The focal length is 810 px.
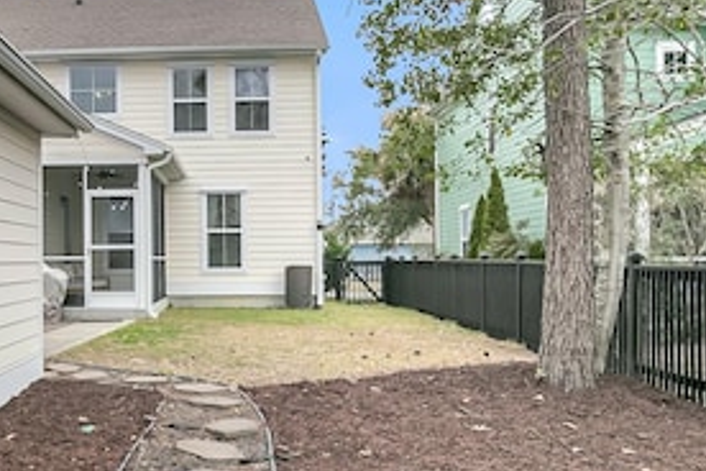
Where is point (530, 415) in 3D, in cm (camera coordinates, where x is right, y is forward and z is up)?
(117, 592, -126)

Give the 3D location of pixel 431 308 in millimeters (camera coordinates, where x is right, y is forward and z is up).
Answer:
(1328, 15658, -1387)

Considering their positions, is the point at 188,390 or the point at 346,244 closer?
the point at 188,390

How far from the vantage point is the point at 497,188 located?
16700 millimetres

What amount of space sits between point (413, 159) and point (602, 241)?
101 inches

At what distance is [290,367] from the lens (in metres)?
8.21

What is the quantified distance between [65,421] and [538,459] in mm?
2994

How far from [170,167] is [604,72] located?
8680mm

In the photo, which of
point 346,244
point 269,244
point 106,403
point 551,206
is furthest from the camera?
point 346,244

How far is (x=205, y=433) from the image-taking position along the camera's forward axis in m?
5.20

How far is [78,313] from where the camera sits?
12.6 m

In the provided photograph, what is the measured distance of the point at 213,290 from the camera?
1579 centimetres

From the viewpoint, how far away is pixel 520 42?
20.5 ft

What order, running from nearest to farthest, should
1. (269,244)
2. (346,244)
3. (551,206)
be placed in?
(551,206) → (269,244) → (346,244)

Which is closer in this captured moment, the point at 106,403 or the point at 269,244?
the point at 106,403

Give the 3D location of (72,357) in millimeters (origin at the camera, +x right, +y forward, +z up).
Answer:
(-3033, 8338, -1312)

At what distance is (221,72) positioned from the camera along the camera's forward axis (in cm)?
1607

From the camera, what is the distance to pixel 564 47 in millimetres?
6669

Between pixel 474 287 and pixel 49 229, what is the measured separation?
7.62 meters

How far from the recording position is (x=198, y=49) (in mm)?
15582

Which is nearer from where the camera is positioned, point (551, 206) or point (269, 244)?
point (551, 206)

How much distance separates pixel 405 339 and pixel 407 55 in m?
5.64

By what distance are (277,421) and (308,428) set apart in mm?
335
